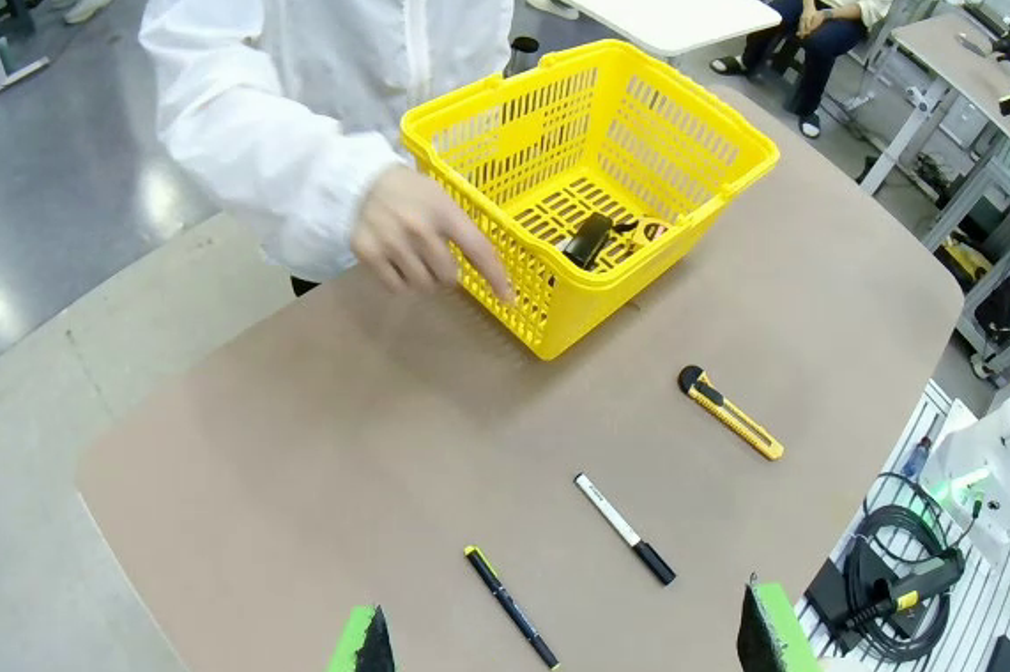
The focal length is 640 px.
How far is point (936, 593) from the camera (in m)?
0.752
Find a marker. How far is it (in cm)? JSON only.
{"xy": [639, 547], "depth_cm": 59.3}
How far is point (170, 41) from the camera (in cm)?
46.5
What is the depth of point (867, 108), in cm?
293.0
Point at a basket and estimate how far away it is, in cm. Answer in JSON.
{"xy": [604, 131], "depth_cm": 77.1}
